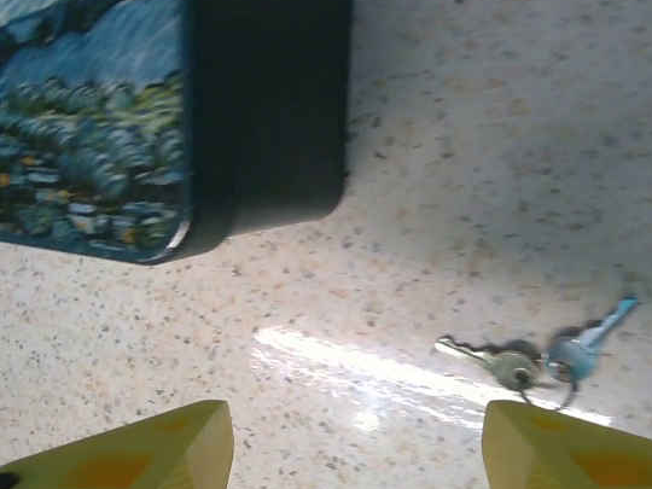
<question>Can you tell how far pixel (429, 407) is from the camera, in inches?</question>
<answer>I'd estimate 6.0 inches.</answer>
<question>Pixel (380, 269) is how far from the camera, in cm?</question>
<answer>15.2 centimeters or so.</answer>
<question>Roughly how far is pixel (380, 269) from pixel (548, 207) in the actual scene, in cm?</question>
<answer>My estimate is 5.3 centimeters.</answer>
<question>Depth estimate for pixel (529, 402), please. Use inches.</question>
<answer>Close to 5.4 inches.</answer>
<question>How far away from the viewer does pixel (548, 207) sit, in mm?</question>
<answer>128 millimeters, roughly.</answer>
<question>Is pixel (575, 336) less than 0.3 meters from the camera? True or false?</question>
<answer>true</answer>
